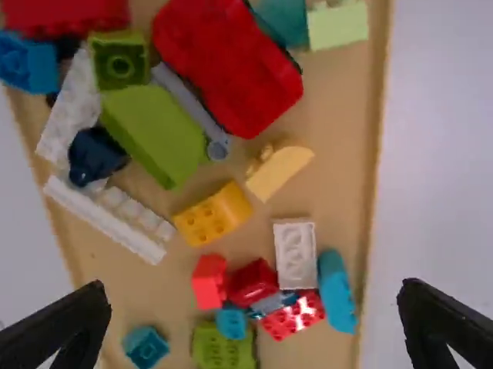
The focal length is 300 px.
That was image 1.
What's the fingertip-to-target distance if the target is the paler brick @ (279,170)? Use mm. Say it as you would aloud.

one hundred fifteen millimetres

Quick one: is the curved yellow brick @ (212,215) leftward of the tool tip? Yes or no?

yes

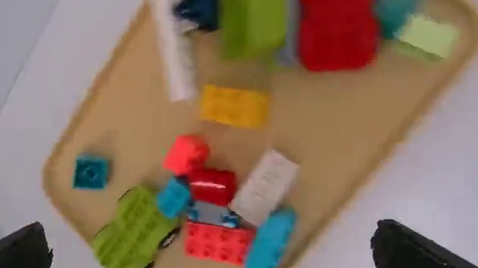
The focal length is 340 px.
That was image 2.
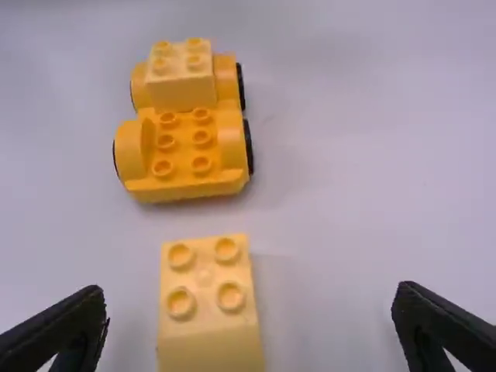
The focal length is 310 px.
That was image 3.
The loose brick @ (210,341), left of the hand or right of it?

left

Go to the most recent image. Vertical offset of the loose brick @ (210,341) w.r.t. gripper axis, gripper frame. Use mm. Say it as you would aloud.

eight millimetres down

